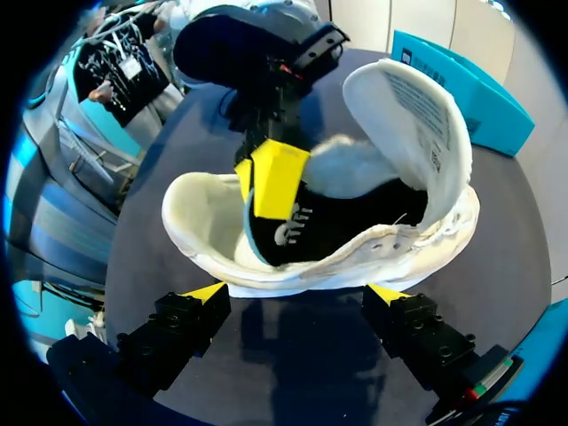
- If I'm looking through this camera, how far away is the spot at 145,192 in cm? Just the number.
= 25.5
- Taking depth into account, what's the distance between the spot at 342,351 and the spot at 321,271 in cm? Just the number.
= 11.6
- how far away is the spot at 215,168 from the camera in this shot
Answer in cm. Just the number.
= 25.1
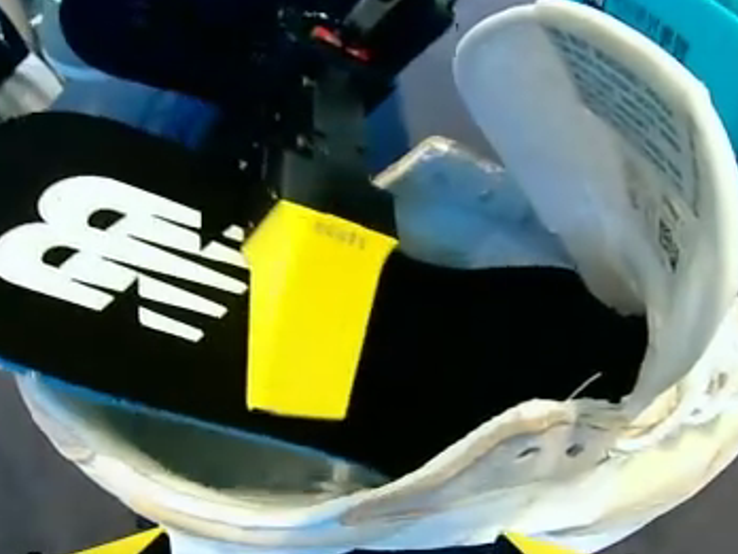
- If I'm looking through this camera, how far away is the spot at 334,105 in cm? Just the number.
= 9.9
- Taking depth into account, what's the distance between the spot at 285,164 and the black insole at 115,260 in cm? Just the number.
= 3.7
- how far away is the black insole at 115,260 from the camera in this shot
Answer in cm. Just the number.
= 7.4
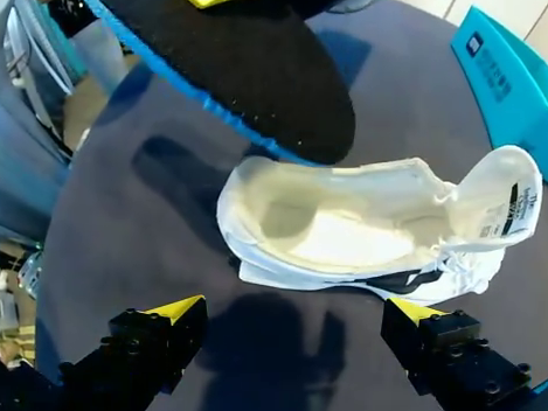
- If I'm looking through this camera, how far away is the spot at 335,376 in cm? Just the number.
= 18.5
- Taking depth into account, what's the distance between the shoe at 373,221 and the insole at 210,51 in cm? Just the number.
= 18.7
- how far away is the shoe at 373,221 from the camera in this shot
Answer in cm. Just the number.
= 20.5
